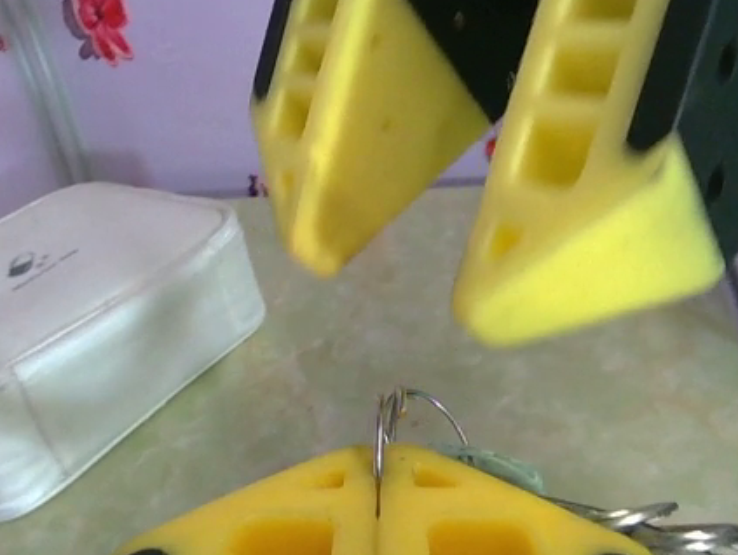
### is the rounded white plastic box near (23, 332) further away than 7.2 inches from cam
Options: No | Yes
Yes

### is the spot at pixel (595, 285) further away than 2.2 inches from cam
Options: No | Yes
Yes

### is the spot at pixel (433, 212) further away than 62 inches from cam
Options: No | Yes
No

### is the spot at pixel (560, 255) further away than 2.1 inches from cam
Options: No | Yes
Yes

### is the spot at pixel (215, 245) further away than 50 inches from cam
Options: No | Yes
No

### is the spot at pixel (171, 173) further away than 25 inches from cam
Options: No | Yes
Yes

